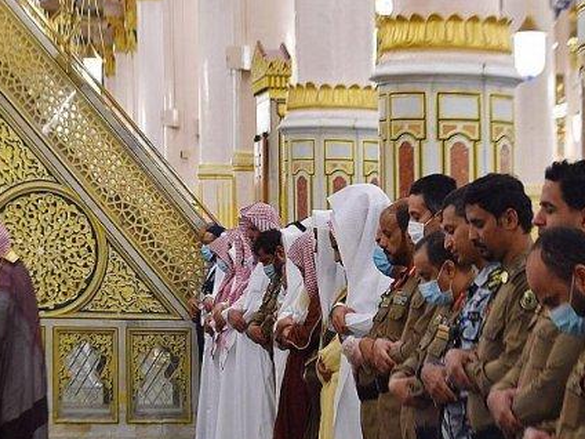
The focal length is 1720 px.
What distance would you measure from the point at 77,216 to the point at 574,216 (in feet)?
25.9

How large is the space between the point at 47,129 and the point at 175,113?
11661 mm

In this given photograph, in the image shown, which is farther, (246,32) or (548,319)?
(246,32)

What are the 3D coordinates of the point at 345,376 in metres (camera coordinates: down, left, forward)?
(0.64, -0.22, 7.00)

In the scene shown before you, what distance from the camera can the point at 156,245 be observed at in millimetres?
12573

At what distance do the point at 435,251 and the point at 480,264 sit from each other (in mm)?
404

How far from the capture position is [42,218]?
12.4 m

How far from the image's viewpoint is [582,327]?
14.4ft

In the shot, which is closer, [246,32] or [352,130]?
[352,130]

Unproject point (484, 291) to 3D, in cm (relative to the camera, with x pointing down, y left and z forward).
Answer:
(22, -60, 535)

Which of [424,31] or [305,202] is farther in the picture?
[305,202]

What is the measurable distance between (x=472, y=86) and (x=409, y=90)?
34cm

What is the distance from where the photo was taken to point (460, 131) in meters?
9.25

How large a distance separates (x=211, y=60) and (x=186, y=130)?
472cm

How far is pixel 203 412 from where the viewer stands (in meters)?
11.7

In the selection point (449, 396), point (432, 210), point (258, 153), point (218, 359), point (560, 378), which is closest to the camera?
point (560, 378)

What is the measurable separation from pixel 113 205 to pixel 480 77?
4107mm

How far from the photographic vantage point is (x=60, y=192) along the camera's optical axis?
12459mm

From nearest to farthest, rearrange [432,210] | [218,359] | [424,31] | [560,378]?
1. [560,378]
2. [432,210]
3. [424,31]
4. [218,359]

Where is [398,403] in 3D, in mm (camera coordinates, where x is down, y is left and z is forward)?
(663, -380, 6198)

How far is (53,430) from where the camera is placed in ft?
40.8

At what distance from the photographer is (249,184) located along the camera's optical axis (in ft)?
58.4

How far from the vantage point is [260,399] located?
377 inches
